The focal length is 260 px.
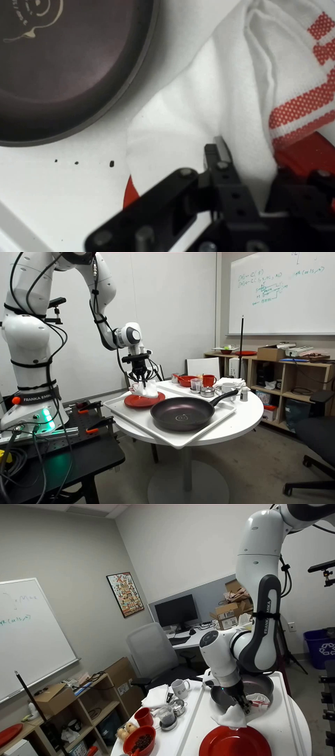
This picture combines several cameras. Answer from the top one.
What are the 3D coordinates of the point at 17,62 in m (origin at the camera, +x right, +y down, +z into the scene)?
(-0.177, -0.075, 0.319)

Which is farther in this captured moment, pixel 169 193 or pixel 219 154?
pixel 219 154

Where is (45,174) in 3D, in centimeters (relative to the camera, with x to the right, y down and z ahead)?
(-15.4, 6.2, 34.0)

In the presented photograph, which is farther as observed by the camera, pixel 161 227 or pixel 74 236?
pixel 74 236

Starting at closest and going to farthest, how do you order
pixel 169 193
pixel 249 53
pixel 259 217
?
pixel 259 217 → pixel 169 193 → pixel 249 53

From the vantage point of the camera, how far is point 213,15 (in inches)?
10.79

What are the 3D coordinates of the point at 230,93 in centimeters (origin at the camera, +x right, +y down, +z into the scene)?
(3.6, -1.8, 14.1)

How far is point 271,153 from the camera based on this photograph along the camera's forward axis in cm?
12.8

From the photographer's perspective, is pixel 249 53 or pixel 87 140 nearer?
pixel 249 53

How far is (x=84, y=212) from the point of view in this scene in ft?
1.102

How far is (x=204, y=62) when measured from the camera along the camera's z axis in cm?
15.2

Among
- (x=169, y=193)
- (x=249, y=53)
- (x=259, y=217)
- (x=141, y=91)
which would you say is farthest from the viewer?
(x=141, y=91)

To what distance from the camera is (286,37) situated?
0.140m

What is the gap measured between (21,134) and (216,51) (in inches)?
9.85

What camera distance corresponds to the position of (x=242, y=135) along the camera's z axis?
0.134m

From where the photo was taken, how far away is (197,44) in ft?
0.926

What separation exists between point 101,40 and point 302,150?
9.91 inches

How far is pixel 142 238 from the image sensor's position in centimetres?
8.4

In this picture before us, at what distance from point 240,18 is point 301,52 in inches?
1.57

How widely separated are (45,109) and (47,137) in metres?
0.050

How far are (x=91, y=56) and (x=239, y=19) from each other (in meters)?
0.209

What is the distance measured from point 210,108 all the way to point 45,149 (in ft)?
0.844

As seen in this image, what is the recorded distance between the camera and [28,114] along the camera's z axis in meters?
0.319
